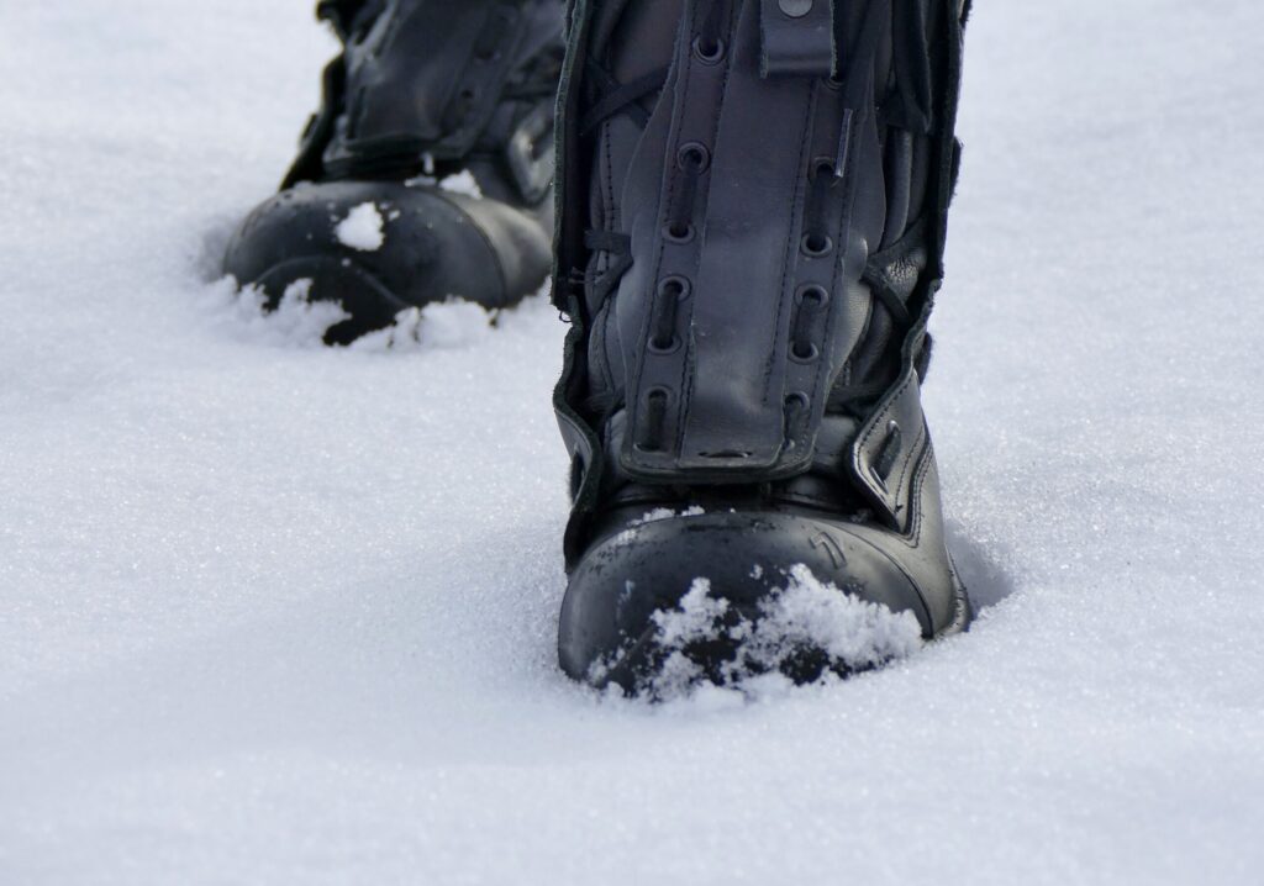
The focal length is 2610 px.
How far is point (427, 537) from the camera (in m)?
0.899
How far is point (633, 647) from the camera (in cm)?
73.7
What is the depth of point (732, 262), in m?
0.801
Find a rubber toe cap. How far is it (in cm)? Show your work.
Location: (731, 575)
Endpoints: (562, 616), (888, 555)
Size in the image = √((888 − 562)² + (616 − 555)²) = 332 px
Real size ≈ 9.5 cm
Depth = focal length × real size / size in the image = 2610 × 9.5 / 332 = 74.7 cm
